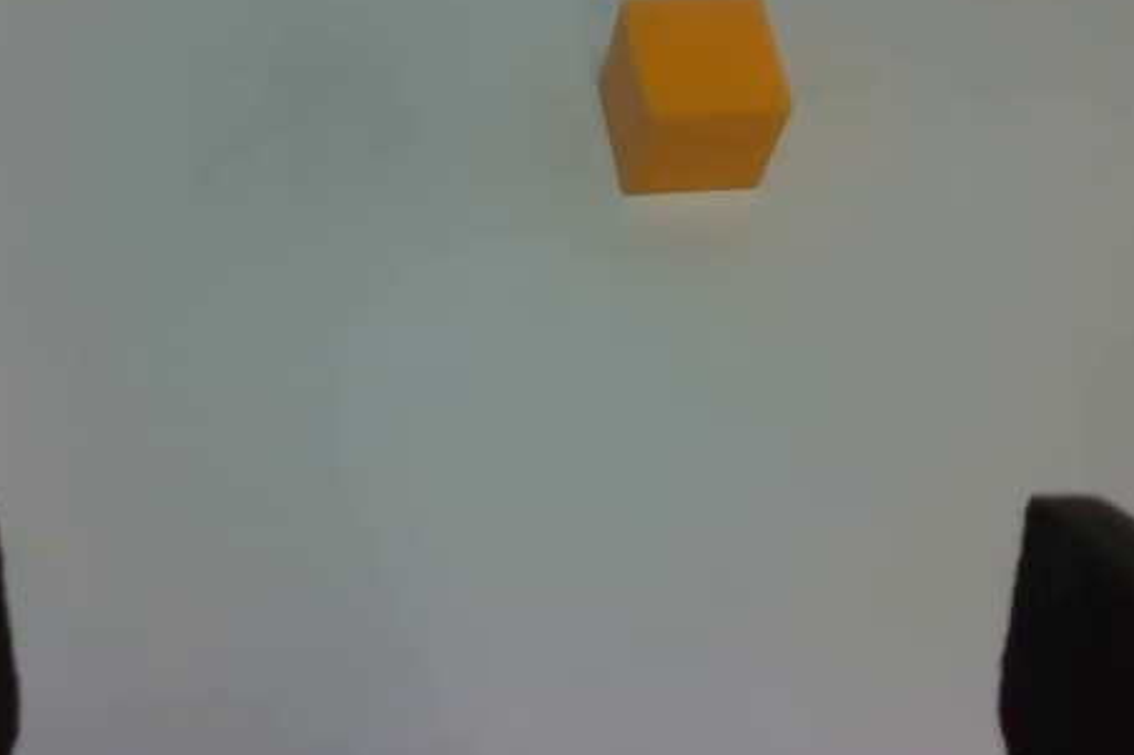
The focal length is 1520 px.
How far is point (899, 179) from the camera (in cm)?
40.9
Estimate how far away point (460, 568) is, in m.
0.332
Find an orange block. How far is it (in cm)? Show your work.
Position in the image: (696, 84)
Opposite edges: (603, 97), (786, 89)
Size in pixels = √((786 - 603)² + (97 - 89)²) = 183 px
True size ≈ 4.9 cm
Depth = focal length · true size / size in pixels = 1520 · 4.9 / 183 = 40.7 cm
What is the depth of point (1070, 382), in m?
0.378
